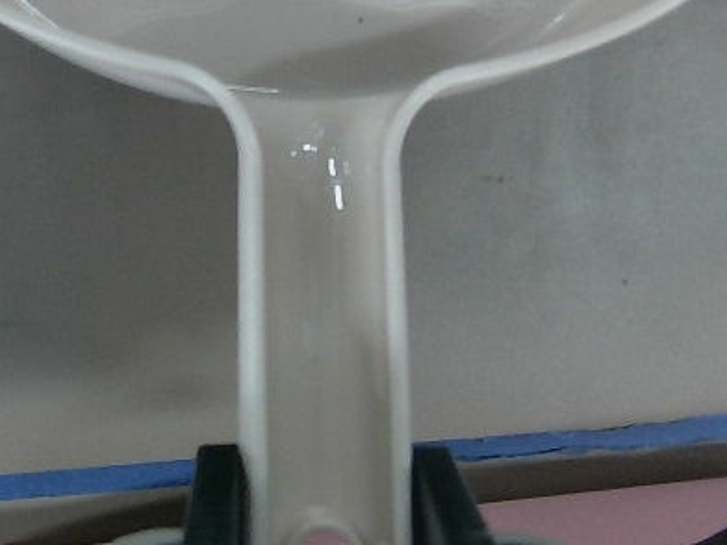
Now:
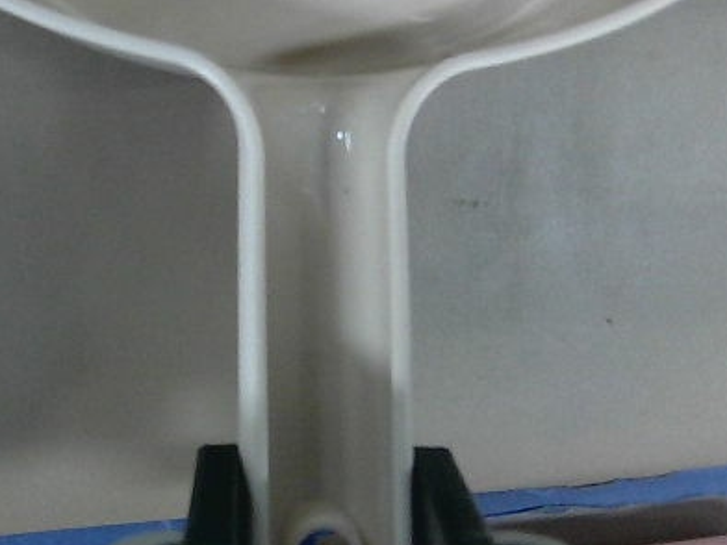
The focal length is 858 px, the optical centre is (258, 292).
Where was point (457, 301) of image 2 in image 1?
[484, 265]
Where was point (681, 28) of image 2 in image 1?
[688, 18]
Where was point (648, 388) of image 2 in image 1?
[661, 342]
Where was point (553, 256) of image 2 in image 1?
[572, 225]
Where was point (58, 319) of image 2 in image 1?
[140, 284]
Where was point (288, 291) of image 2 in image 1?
moved
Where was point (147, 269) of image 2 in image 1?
[214, 241]
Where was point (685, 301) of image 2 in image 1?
[695, 264]
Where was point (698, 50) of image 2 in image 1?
[704, 37]
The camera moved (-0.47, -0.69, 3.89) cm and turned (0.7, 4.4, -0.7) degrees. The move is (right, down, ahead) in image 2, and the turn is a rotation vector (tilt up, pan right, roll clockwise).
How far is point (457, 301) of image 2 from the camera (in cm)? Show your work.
Same point in image 1: (484, 265)
Lens distortion: small
With the camera's turn undone = (484, 265) rotated by (-0.7, -4.4, 0.7) degrees = (415, 278)
Disparity in x = 415 - 457 = -42 px
Pixels from centre = 415 - 258 = 157 px
Depth = (focal length * move right - pixels from centre * move ahead) / disparity = (858 * (-0.47) - 157 * 3.89) / (-42) = (-403.26 - 610.73) / (-42) = -1013.99 / (-42) = 24.1 cm
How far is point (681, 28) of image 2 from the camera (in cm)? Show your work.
Same point in image 1: (688, 18)
Lens distortion: small
With the camera's turn undone = (688, 18) rotated by (-0.7, -4.4, 0.7) degrees = (610, 43)
Disparity in x = 610 - 681 = -71 px
Pixels from centre = 610 - 258 = 352 px
Depth = (focal length * move right - pixels from centre * move ahead) / disparity = (858 * (-0.47) - 352 * 3.89) / (-71) = (-403.26 - 1369.28) / (-71) = -1772.54 / (-71) = 25.0 cm
